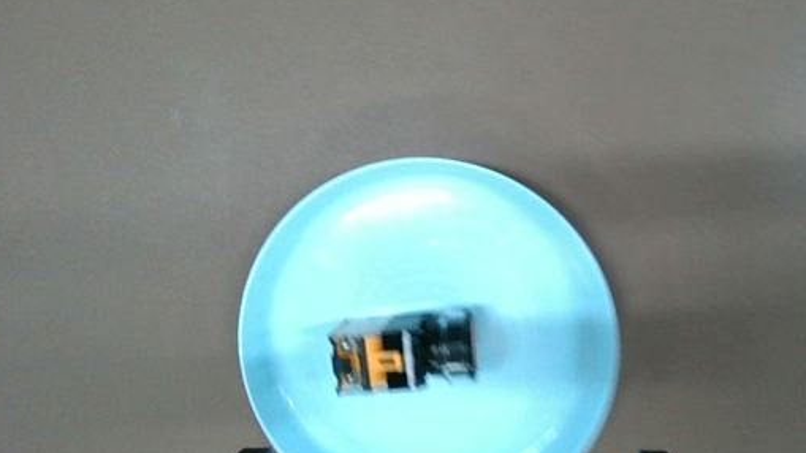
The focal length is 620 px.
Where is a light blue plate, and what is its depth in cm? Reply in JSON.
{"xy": [442, 222], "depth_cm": 30.0}
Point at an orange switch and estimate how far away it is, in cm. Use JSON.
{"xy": [404, 354], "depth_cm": 28.1}
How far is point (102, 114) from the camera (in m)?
0.310
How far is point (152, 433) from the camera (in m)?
0.331
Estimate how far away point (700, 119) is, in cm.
29.6
